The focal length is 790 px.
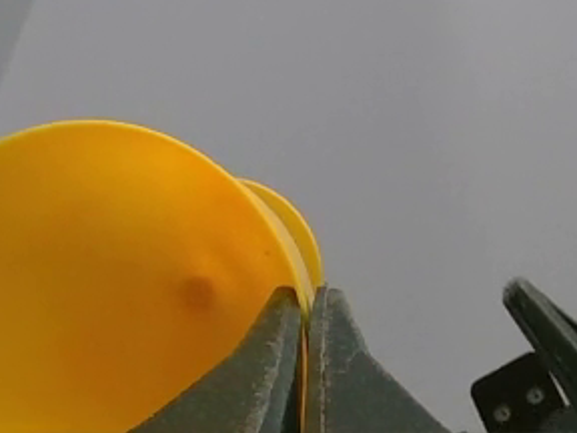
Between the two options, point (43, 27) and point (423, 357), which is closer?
point (423, 357)

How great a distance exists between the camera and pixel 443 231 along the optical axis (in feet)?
1.984

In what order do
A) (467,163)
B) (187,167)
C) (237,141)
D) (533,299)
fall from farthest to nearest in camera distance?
1. (237,141)
2. (467,163)
3. (533,299)
4. (187,167)

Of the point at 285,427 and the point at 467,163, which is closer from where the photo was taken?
the point at 285,427

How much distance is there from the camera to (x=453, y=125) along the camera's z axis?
0.597 metres

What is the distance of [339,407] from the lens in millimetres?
89

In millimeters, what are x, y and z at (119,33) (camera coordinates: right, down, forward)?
(-151, -165, 716)

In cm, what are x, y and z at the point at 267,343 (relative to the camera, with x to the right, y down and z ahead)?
(-0.3, 1.8, 11.4)

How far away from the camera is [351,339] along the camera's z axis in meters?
0.116

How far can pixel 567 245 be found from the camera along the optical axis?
568 millimetres

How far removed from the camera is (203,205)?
0.164m

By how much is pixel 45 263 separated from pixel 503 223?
1.534ft

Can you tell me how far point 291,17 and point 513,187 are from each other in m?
0.230

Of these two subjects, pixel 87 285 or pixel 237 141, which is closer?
pixel 87 285

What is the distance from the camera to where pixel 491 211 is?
589mm

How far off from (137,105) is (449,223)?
11.86 inches

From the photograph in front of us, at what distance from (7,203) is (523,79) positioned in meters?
0.483

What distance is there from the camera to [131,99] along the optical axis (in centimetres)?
71.6

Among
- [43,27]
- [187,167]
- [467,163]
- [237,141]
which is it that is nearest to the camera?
[187,167]

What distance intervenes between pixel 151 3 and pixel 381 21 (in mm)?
215

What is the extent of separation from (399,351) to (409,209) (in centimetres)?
11.4

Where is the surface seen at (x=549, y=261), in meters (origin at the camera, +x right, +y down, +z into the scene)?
(0.195, 0.034, 0.574)

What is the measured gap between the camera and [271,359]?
10.7 cm
